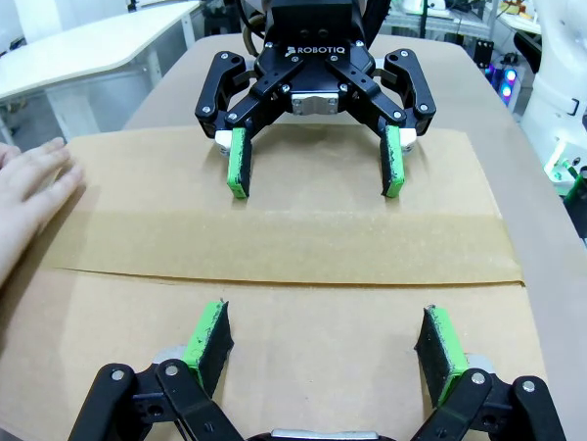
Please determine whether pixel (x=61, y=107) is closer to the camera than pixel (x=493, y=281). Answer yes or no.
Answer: No
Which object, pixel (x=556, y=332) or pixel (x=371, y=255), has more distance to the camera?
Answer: Pixel (x=556, y=332)
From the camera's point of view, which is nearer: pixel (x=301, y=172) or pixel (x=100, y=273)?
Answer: Pixel (x=100, y=273)
